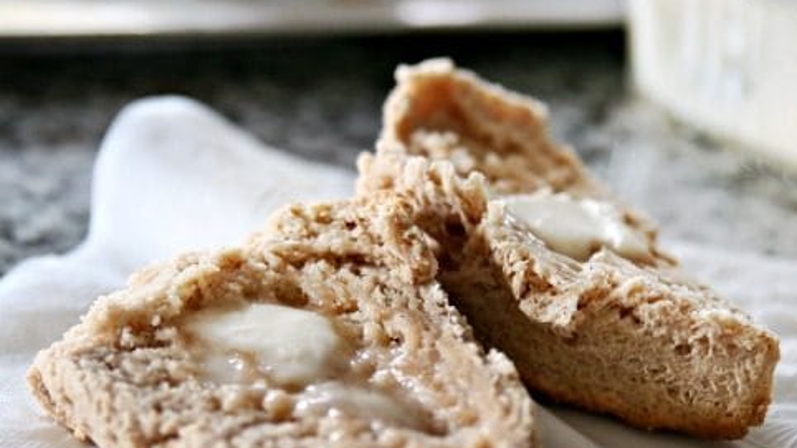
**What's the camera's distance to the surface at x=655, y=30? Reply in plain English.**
About 0.579 m from the camera.

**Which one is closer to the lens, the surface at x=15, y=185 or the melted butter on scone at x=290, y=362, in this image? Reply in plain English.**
The closer one is the melted butter on scone at x=290, y=362.

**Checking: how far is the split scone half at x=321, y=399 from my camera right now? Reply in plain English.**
The split scone half at x=321, y=399 sits about 0.390 m away.

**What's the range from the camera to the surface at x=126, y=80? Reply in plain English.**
Roughly 0.598 m.

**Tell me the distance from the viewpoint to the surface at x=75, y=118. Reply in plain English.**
Depth: 0.577 m.

